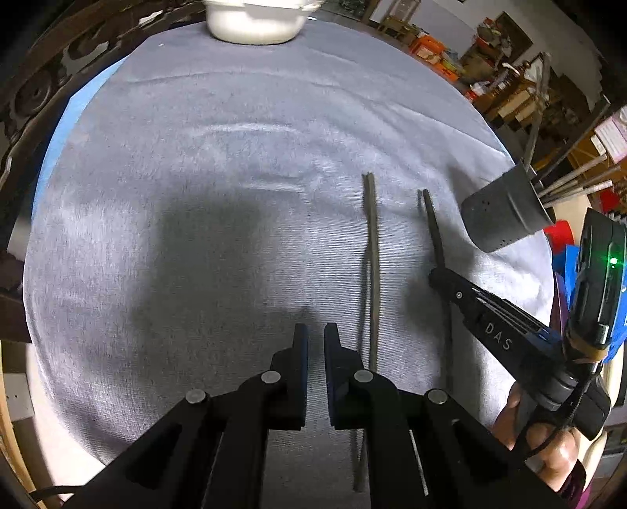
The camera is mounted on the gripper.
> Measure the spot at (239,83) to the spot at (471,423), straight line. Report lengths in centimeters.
31.9 centimeters
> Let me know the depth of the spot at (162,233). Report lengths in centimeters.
13.8 centimeters
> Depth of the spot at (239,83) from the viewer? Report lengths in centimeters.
19.9 centimeters
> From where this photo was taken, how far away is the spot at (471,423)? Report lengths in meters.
0.046 meters
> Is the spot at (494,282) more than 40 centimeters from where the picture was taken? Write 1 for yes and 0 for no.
0
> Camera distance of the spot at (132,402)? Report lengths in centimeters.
10.0 centimeters
